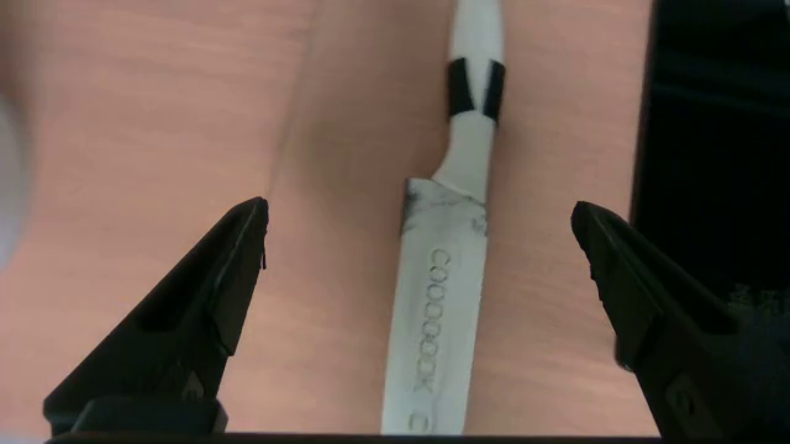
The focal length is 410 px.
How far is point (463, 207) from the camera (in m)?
0.219
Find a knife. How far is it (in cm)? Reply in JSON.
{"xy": [444, 321], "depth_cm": 21.1}
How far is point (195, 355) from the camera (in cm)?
7.6
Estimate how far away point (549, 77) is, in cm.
25.4
